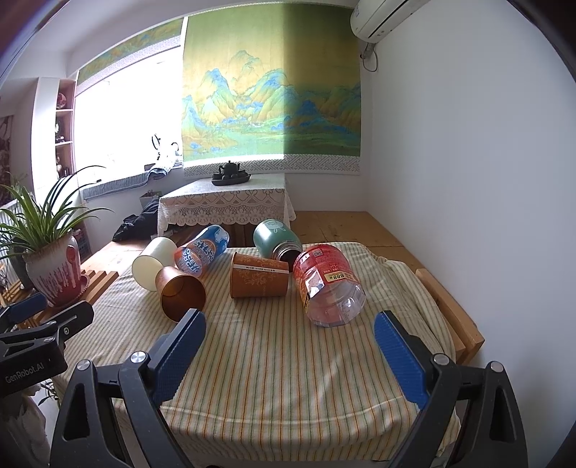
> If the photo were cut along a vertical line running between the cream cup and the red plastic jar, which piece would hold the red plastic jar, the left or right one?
Right.
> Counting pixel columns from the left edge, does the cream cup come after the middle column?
No.
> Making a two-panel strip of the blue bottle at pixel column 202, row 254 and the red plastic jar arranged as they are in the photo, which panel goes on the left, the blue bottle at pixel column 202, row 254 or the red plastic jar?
The blue bottle.
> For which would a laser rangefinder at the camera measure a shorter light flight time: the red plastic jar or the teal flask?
The red plastic jar.
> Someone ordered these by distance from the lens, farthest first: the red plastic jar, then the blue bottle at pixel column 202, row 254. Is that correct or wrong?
Wrong.
